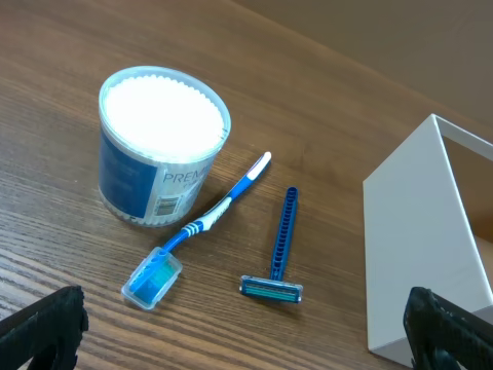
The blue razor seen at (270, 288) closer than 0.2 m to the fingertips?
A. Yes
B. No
A
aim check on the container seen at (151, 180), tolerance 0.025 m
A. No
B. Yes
A
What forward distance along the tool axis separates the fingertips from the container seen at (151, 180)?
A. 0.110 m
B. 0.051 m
A
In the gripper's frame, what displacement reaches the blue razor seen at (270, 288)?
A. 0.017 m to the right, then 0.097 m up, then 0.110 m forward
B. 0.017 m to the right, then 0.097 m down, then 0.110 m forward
B
